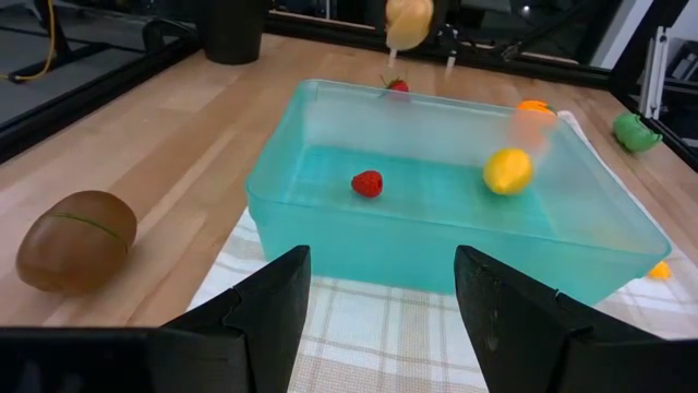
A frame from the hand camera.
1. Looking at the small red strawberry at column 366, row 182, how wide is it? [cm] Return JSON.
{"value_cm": 2.8}
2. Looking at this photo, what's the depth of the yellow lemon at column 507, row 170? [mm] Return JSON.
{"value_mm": 314}
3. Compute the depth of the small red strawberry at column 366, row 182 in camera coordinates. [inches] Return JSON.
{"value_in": 12.0}
